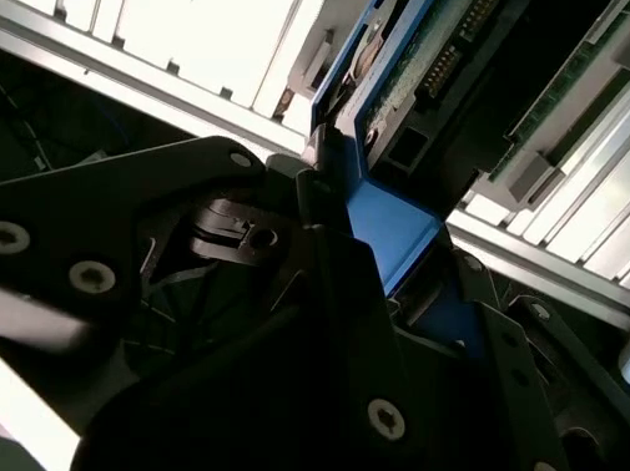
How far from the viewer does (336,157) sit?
0.468 ft

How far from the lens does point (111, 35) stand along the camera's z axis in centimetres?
33.1

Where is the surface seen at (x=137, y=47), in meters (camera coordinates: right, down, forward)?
(-0.121, -0.129, 0.335)

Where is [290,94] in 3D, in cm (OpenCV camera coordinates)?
(-1.8, -10.1, 34.9)

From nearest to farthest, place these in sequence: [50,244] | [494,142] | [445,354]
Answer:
1. [50,244]
2. [445,354]
3. [494,142]

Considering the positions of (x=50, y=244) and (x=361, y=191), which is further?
(x=361, y=191)

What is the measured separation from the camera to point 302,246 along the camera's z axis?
99 mm

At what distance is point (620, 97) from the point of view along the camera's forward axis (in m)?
0.319

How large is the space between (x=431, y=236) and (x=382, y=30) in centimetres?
9.8

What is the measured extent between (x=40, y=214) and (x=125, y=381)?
1.10 inches

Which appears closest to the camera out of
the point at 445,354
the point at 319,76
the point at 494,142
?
the point at 445,354

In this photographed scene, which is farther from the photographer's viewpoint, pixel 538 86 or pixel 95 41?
pixel 95 41

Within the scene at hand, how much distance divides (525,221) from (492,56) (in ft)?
1.039

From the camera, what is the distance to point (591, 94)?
0.327 metres

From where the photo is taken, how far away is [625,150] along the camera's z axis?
35.7cm

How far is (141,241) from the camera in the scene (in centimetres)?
8.9

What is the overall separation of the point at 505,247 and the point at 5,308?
0.397 meters

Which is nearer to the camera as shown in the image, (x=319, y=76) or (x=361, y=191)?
(x=361, y=191)

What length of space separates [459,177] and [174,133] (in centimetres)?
121.5

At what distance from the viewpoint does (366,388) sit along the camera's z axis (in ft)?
0.225

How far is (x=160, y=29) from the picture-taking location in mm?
328

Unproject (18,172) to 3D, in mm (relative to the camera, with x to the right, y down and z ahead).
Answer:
(-782, -167, 1306)

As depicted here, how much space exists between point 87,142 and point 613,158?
121.9 cm
